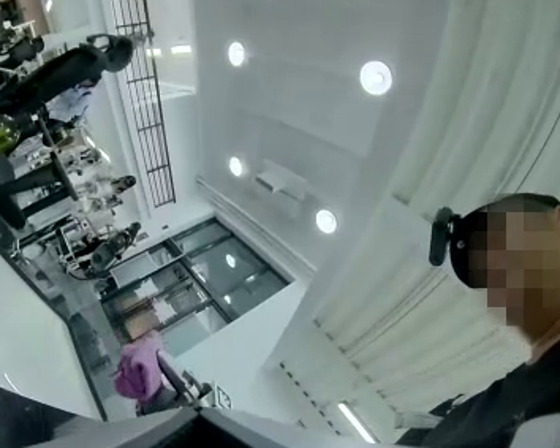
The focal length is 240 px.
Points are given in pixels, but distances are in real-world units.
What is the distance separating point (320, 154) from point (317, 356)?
3.672 meters

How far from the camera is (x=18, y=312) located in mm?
209

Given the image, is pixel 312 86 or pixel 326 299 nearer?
pixel 326 299

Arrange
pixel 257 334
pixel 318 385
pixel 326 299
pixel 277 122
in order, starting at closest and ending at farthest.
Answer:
1. pixel 326 299
2. pixel 318 385
3. pixel 257 334
4. pixel 277 122

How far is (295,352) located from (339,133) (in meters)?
3.858

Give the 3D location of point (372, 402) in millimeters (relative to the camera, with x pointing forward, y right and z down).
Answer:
(2584, 1343, 2109)

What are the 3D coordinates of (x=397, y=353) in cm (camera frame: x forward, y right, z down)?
(222.3, 126.3, 119.3)

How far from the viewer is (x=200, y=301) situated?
198.43 inches

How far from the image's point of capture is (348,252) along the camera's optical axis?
6.637 feet

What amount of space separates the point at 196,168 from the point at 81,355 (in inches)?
286.92

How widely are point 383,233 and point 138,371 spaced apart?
6.607 feet

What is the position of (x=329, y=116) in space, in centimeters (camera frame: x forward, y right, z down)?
(461.6, 96.0, -195.8)

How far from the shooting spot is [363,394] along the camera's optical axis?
268.2cm

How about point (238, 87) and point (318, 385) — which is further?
point (238, 87)

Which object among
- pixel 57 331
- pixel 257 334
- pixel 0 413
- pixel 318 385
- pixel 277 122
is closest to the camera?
pixel 0 413

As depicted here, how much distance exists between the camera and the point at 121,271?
16.434 ft

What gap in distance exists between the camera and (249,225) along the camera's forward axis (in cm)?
659.7

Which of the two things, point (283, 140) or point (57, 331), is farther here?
point (283, 140)

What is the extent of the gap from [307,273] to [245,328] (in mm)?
2004

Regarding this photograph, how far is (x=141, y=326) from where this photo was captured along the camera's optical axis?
4148mm

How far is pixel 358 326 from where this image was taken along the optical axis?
251.2cm

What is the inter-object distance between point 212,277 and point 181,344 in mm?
1895

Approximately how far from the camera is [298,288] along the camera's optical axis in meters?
5.462
